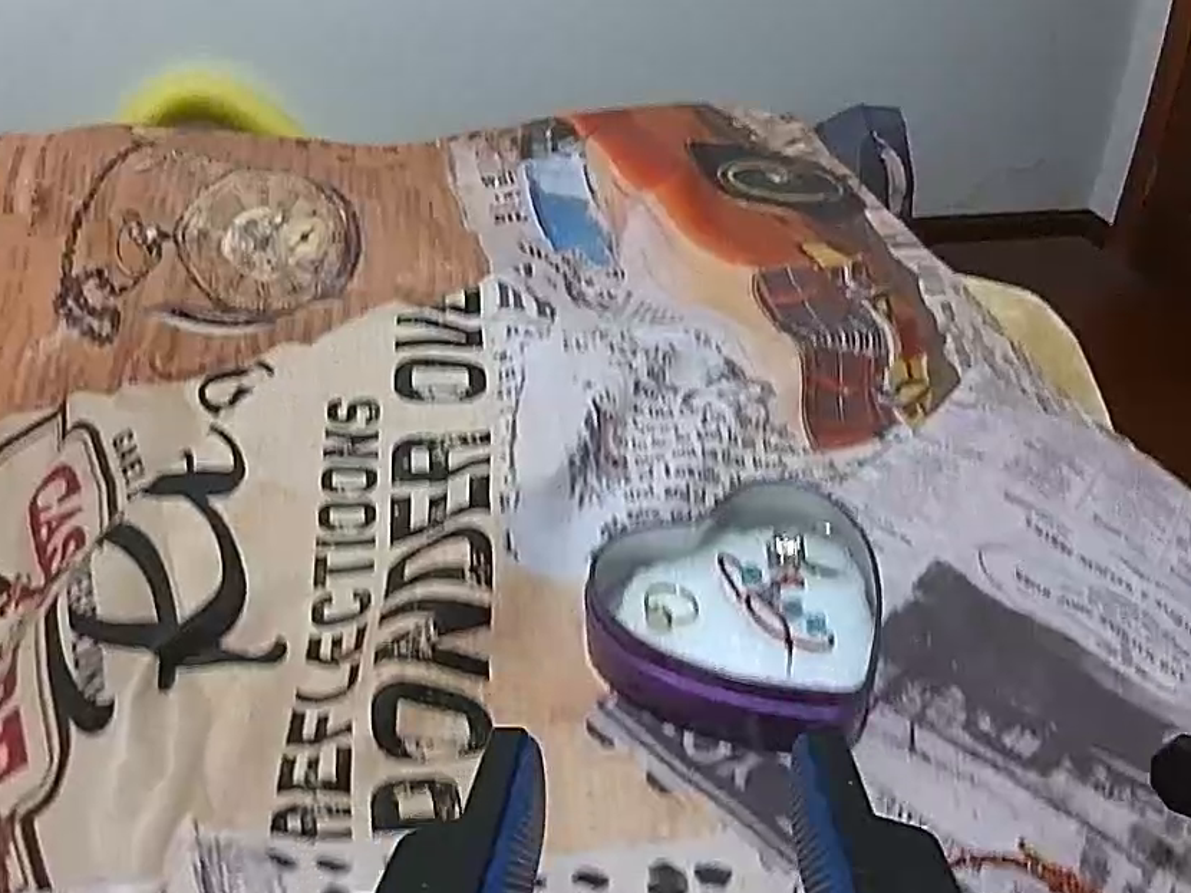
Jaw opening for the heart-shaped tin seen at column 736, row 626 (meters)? approximately 0.10 m
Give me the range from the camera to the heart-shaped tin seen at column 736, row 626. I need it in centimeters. approximately 29 cm
